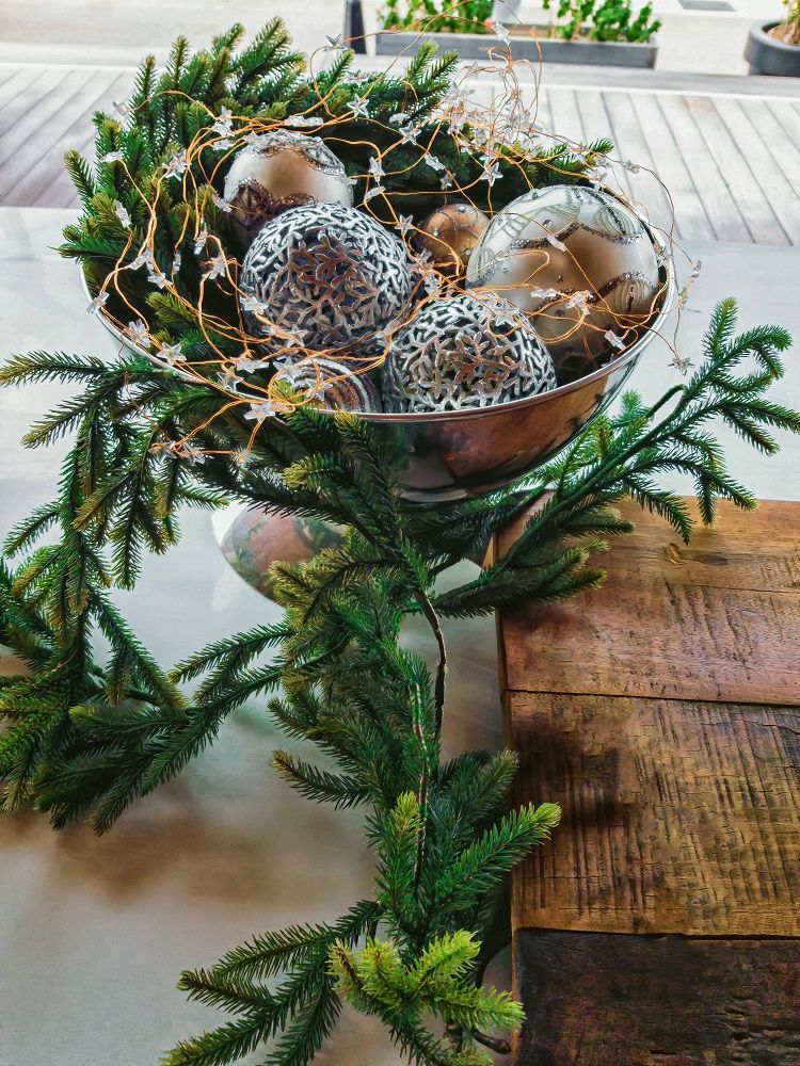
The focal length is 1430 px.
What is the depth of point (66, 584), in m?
0.82
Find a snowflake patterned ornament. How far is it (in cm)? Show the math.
Location: (324, 278)
Edges: (241, 291), (410, 268)
Size in the image = √((410 - 241)² + (291 - 268)²) = 171 px
True size ≈ 10.1 cm
Distance = focal length · true size / size in the image = 1430 · 10.1 / 171 = 84.5 cm
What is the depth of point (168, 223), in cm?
89.4
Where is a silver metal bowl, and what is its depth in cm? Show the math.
Location: (498, 427)
Edges: (131, 351), (660, 329)
Size in the image = √((660 - 131)² + (351 - 329)²) = 529 px
True size ≈ 30.1 cm
Distance = focal length · true size / size in the image = 1430 · 30.1 / 529 = 81.4 cm
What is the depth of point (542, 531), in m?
0.89
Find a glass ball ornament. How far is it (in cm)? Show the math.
Location: (573, 271)
Edges: (507, 207), (635, 337)
Size in the image = √((635 - 507)² + (337 - 207)²) = 182 px
True size ≈ 11.3 cm
Distance = focal length · true size / size in the image = 1430 · 11.3 / 182 = 88.8 cm
